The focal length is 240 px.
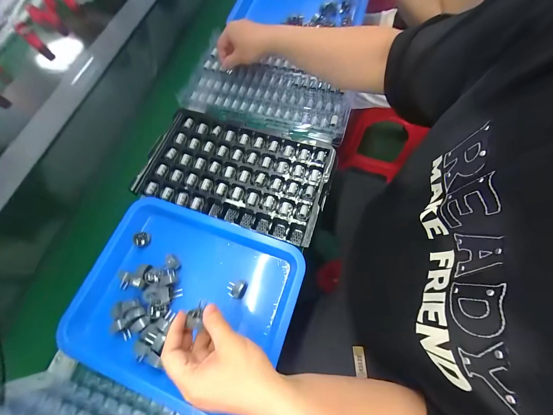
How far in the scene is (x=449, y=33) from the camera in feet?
0.954

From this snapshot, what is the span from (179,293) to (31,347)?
923 mm

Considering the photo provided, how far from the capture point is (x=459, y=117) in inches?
10.67

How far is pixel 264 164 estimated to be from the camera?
45.9cm

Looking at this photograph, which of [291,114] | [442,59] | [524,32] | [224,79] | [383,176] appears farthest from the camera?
[383,176]

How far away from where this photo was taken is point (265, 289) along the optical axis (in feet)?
1.444

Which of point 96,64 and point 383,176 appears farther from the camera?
point 96,64

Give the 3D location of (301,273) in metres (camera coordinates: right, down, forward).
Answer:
(0.039, 0.105, 0.376)

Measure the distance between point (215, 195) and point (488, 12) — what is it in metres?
0.430

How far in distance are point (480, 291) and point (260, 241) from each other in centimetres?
27.7

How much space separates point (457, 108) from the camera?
0.896ft

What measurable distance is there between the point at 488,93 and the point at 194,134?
0.456 m

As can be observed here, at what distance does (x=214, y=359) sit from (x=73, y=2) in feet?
3.972

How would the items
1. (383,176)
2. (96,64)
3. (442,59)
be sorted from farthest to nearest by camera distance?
(96,64)
(383,176)
(442,59)

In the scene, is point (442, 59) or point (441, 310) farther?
point (442, 59)

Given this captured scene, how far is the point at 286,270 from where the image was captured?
1.311 feet

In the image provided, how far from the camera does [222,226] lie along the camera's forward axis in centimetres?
40.5

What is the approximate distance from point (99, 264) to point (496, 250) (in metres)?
0.541

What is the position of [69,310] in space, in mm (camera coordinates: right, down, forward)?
(-325, 162, 371)

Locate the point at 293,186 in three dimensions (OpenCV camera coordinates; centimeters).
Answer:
(3.2, -3.9, 43.8)

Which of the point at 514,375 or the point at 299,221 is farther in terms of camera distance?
the point at 299,221

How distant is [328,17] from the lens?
2.032 feet

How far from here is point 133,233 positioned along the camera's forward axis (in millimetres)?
423
